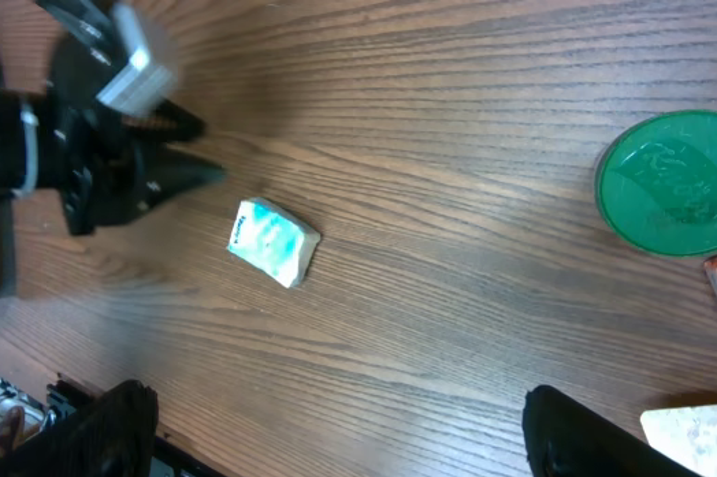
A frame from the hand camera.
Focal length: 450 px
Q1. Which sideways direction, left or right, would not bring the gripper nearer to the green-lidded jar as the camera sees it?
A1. left

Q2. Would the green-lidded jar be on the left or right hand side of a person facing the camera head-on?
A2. left

